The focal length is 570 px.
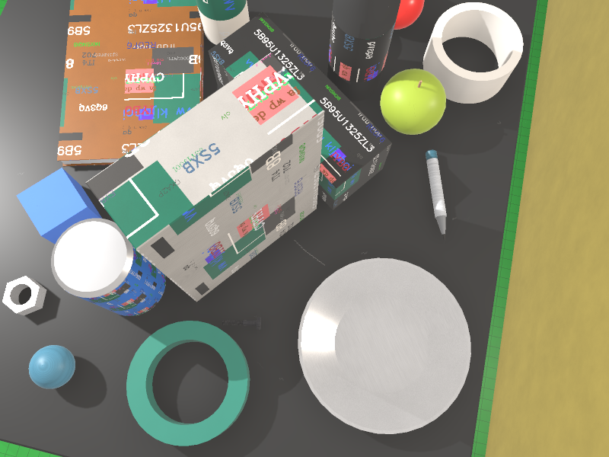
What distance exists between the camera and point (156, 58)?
0.623 metres

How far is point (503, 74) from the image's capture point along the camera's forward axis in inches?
22.97

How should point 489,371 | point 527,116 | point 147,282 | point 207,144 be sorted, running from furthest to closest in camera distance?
point 527,116, point 489,371, point 147,282, point 207,144

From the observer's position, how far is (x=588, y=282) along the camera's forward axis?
1.011 meters

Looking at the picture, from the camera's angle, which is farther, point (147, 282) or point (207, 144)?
point (147, 282)

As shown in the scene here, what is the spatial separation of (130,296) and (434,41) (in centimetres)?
39.8

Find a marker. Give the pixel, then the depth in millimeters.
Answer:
(436,190), 587 millimeters

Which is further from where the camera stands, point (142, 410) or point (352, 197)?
point (352, 197)

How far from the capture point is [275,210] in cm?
49.7

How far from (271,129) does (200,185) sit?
61mm

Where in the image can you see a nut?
(14, 293)

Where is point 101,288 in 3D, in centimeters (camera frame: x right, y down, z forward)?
(-16.0, 4.7, 44.5)

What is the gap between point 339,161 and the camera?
21.06 inches

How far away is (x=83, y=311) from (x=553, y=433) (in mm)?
856

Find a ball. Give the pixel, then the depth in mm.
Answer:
(52, 366), 509 mm

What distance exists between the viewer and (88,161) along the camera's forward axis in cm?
59.9

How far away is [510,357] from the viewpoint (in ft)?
4.327

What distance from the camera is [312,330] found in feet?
1.772

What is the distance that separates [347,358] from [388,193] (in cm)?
17.7

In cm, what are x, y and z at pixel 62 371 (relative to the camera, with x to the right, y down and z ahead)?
(-22.1, 13.0, 51.4)
